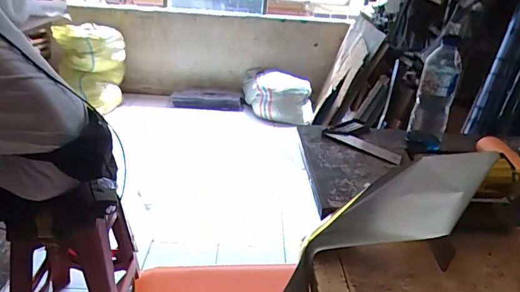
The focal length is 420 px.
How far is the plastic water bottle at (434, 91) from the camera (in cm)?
81.0
